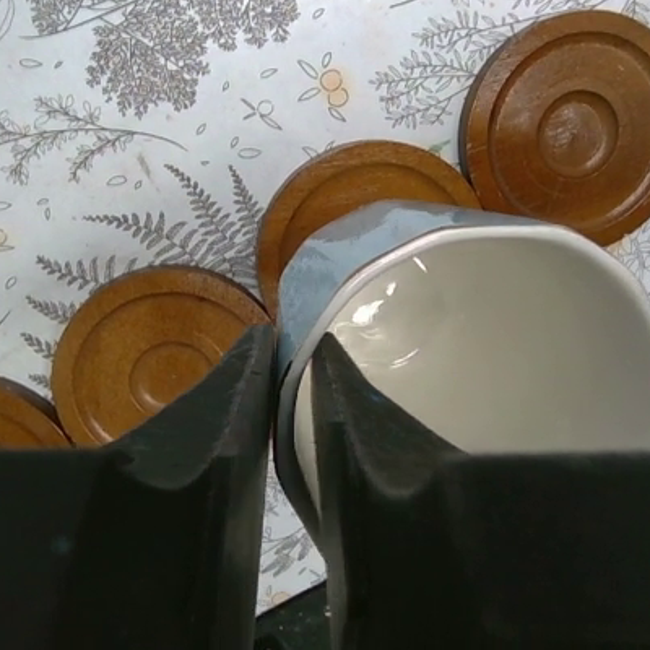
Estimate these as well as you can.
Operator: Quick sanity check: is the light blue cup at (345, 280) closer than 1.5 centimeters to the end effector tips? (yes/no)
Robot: no
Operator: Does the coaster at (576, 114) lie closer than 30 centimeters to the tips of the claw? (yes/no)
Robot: yes
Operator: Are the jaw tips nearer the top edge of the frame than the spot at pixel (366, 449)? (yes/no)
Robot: yes
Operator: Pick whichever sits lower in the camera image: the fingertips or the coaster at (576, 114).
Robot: the fingertips
